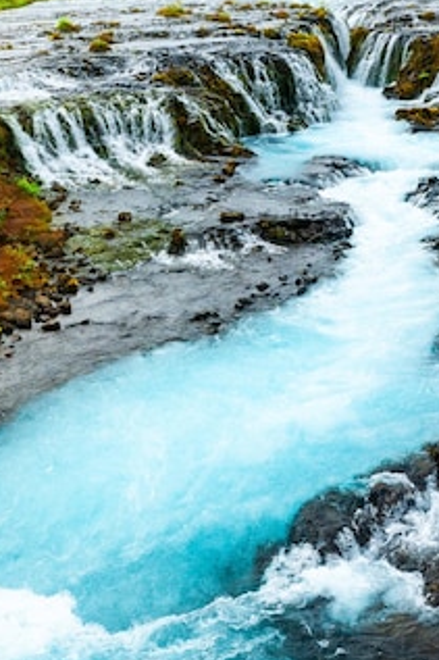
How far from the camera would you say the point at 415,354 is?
1880 centimetres

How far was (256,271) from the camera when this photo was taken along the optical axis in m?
23.6

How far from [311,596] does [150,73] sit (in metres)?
31.7

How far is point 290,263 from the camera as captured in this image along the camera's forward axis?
24.0m

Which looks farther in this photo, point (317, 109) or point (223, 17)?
point (223, 17)

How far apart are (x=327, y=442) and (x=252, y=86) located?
27.8 m

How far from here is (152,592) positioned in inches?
483

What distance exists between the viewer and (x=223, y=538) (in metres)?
13.4

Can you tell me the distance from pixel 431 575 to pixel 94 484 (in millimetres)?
6388

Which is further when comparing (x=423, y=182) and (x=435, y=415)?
(x=423, y=182)

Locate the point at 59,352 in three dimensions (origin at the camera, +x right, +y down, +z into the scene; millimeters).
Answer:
(-3906, 575, 19413)

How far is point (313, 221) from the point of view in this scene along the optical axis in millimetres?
26172

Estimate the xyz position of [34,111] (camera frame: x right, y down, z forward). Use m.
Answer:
(-7.50, -8.73, 33.31)

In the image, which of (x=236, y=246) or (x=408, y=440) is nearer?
(x=408, y=440)

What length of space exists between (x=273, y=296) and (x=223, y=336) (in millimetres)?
2608

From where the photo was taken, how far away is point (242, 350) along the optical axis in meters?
19.4

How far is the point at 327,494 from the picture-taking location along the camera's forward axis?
14.1m

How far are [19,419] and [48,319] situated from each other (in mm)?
4652

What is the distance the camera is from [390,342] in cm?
1948

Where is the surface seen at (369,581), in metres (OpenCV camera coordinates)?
(2.33, 3.91, 12.15)

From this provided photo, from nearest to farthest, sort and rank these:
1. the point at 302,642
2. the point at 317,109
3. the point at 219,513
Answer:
the point at 302,642, the point at 219,513, the point at 317,109

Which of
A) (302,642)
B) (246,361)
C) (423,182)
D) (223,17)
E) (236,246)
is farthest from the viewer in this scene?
(223,17)

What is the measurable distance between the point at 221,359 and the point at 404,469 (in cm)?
597
